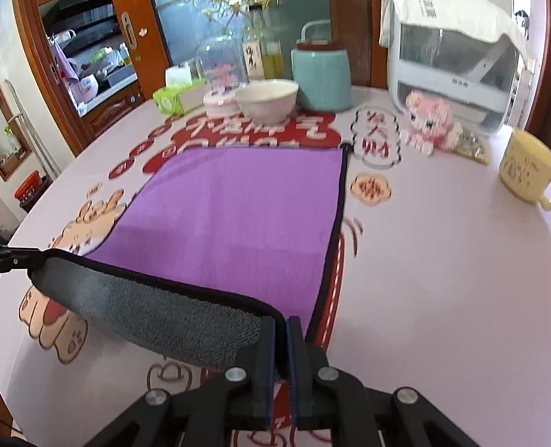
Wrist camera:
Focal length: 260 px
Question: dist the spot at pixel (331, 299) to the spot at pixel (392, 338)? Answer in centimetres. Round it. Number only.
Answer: 6

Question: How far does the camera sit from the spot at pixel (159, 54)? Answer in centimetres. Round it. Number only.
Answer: 65

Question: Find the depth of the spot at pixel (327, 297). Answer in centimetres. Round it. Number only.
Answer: 21

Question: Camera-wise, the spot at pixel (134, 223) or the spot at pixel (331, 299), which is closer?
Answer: spot at pixel (331, 299)

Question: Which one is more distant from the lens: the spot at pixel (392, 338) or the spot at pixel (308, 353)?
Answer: spot at pixel (392, 338)

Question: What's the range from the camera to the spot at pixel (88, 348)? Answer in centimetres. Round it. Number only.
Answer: 20

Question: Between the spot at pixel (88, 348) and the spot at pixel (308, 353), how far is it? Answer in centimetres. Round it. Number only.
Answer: 26

